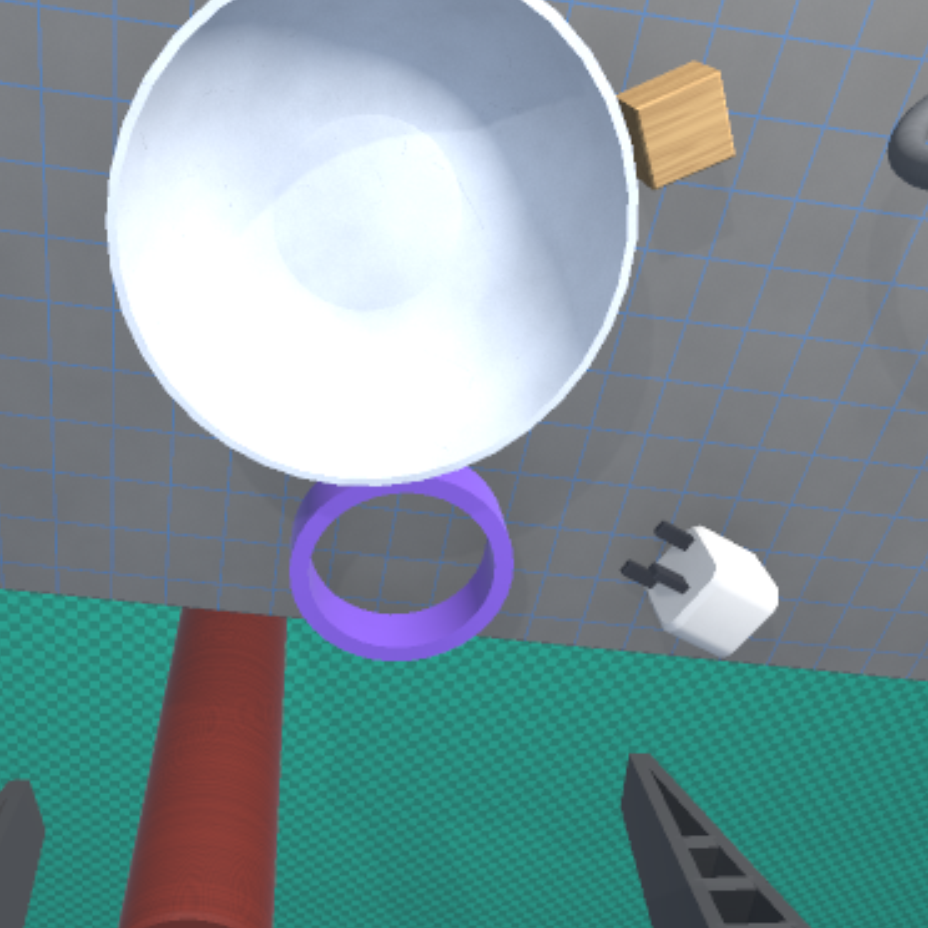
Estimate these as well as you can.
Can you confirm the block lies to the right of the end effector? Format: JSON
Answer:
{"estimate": true}
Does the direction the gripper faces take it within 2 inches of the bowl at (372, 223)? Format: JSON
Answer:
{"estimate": true}
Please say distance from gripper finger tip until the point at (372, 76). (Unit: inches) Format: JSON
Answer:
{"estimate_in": 10.1}
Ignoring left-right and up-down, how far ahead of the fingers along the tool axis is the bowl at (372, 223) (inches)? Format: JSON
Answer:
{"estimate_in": 9.8}
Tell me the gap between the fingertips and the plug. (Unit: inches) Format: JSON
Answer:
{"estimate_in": 11.3}
